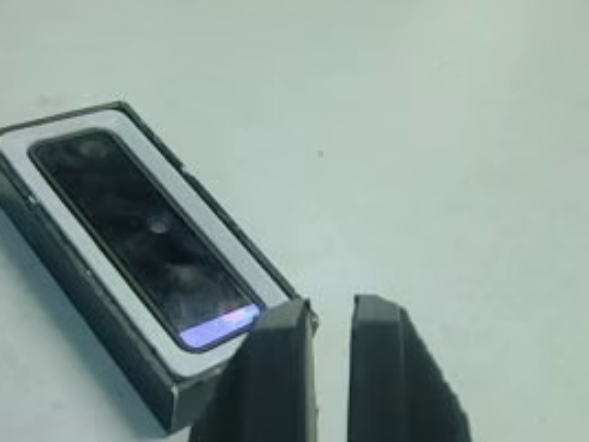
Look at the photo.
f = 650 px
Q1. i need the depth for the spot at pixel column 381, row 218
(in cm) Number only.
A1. 25.2

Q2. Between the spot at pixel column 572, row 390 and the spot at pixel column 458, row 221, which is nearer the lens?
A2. spot at pixel column 572, row 390

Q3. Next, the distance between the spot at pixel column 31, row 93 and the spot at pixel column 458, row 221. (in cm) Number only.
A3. 16.8

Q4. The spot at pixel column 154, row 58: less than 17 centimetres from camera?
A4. No

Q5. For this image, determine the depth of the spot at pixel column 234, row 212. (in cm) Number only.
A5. 23.6

